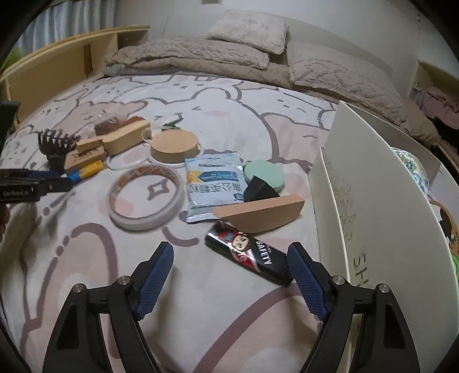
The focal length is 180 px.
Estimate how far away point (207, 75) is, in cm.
58.4
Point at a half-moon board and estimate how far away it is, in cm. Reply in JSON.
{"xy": [261, 212], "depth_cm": 14.8}
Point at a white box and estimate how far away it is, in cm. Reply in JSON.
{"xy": [373, 201], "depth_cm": 8.9}
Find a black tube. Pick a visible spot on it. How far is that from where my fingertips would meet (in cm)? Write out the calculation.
Where the fingertips would meet: pixel (232, 246), depth ≈ 12.9 cm
Black tube: pixel (250, 254), depth ≈ 13.4 cm
Ahead = object depth - fingertip depth = 13.4 - 12.9 = 0.5 cm
Right of the fingertips ≈ 1.4 cm
Down from the fingertips ≈ 0.8 cm
Straight-line distance = sqrt(ahead^2 + right^2 + down^2) = sqrt(0.5^2 + 1.4^2 + 0.8^2) = 1.7 cm
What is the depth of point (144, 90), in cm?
44.3
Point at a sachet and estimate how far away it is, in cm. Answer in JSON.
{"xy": [214, 184], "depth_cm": 18.4}
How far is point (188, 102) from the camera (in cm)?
36.5
